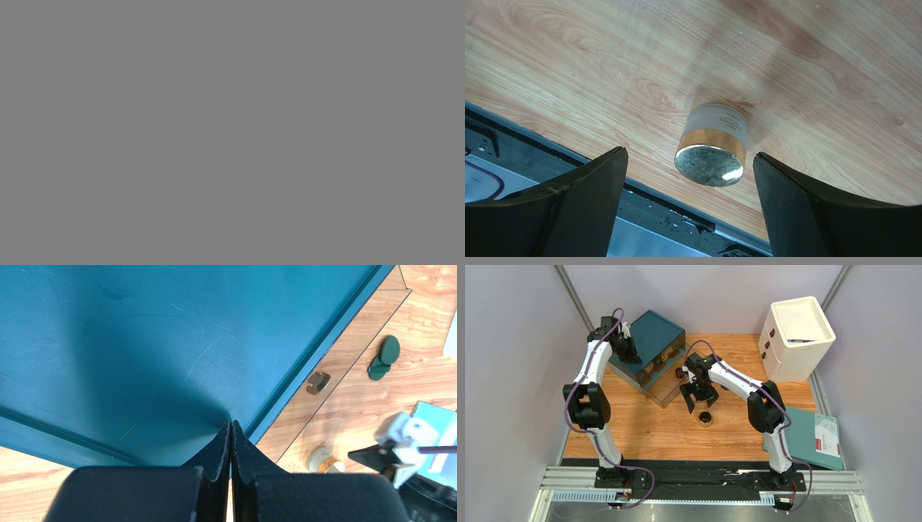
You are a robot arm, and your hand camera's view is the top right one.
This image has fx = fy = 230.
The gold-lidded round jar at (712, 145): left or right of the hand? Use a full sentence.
Compared with the jaws, the gold-lidded round jar at (712, 145) is off to the right.
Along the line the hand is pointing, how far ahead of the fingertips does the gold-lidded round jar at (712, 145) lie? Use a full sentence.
In the gripper's forward direction, the gap from the tips to the gold-lidded round jar at (712, 145) measures 0.5 in.
